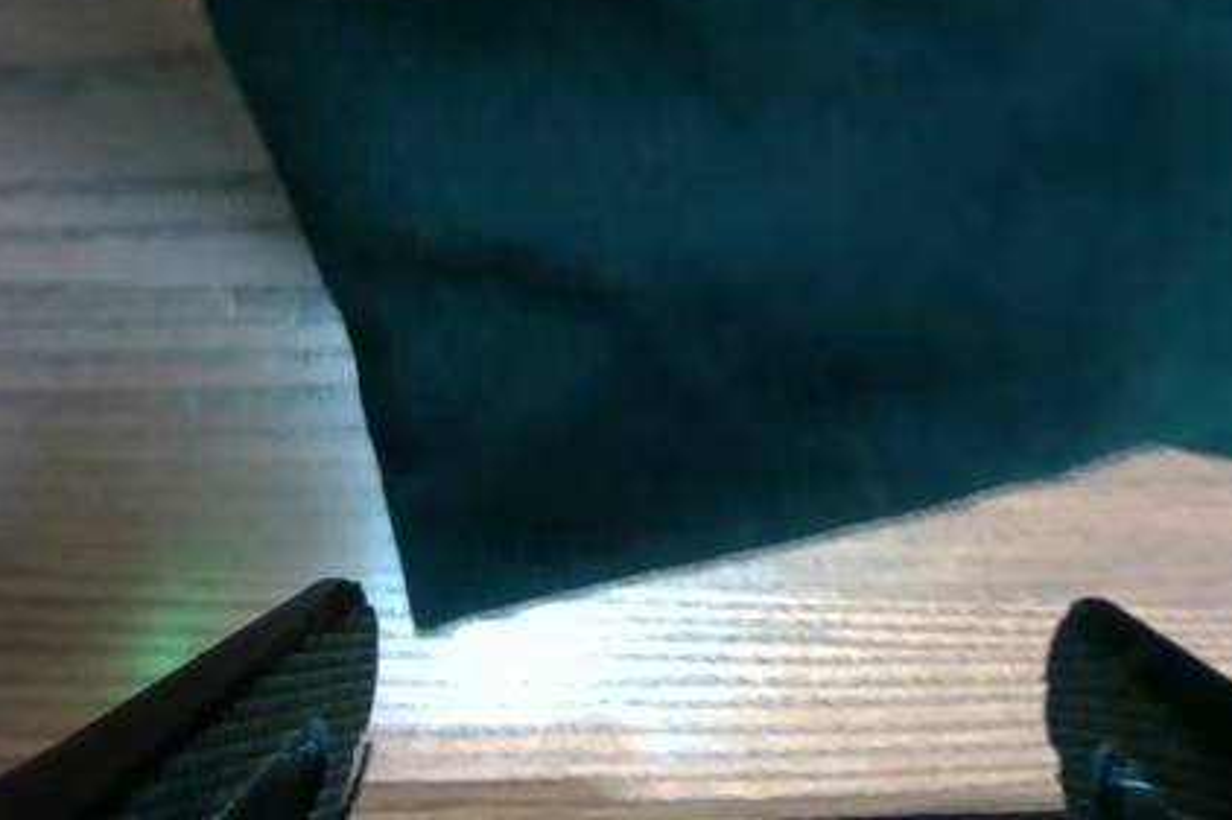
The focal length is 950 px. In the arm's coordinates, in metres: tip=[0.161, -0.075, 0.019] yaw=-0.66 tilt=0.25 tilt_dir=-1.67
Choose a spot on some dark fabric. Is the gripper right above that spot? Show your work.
Dark fabric: at (926, 132)
Spot straight below the gripper: (678, 406)
Offset right in the image ≈ 0.028 m
Offset up in the image ≈ 0.037 m
Image right, in the arm's axes = (cos(yaw), sin(yaw)) = (cos(-0.66), sin(-0.66)) = (0.790, -0.613)
Image up, in the arm's axes = (-sin(yaw), cos(yaw)) = (0.613, 0.790)
Move = offset right · image right + offset up · image up = 0.028 · (0.790, -0.613) + 0.037 · (0.613, 0.790) = (0.045, 0.012) m
Goal = tip + move = (0.161, -0.075) + (0.045, 0.012) = (0.206, -0.063) m
Length of the move = √(0.045² + 0.012²) = 0.047 m
Lined up (within 0.02 m)? 0.047 ≥ 0.02, so no
